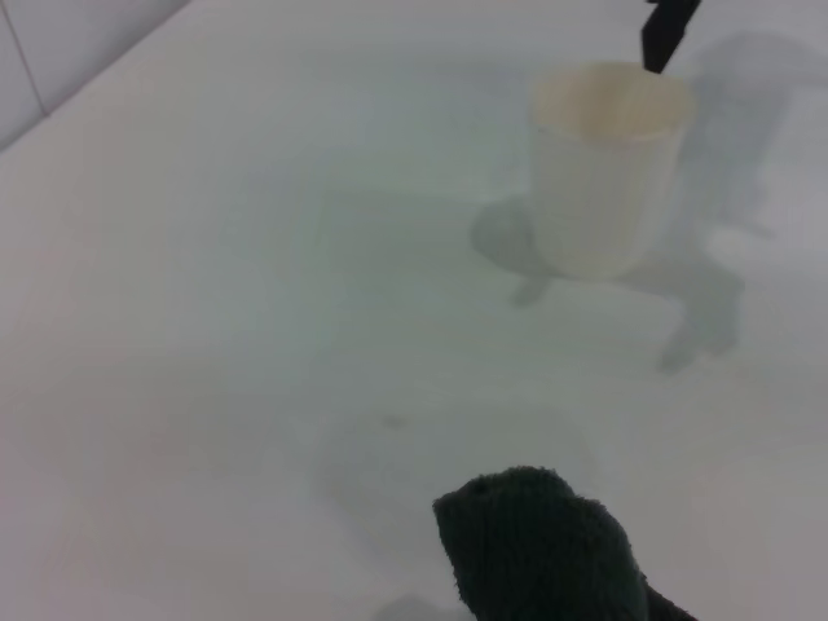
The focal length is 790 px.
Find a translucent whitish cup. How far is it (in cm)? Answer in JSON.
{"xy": [611, 122], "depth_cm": 36.3}
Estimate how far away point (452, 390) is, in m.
0.325
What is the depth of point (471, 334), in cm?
34.9
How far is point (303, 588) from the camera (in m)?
0.263
